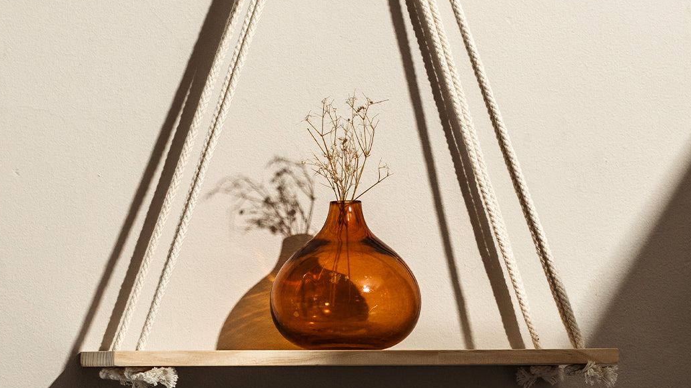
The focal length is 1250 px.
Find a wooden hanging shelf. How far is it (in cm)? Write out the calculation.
Location: (344, 358)
Edges: (79, 358), (617, 353)
Size in pixels = √((617 - 79)² + (358 - 353)²) = 538 px
True size ≈ 40.0 cm
Depth = focal length · true size / size in pixels = 1250 · 40.0 / 538 = 92.9 cm
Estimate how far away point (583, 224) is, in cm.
105.3
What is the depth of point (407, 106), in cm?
105.5
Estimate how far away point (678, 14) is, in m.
1.082
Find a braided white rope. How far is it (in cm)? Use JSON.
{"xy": [479, 72], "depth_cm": 102.7}
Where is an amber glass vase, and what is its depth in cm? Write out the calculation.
Location: (345, 289)
Edges: (271, 289), (417, 289)
Size in pixels = 417 - 271 = 146 px
True size ≈ 11.1 cm
Depth = focal length · true size / size in pixels = 1250 · 11.1 / 146 = 95.0 cm
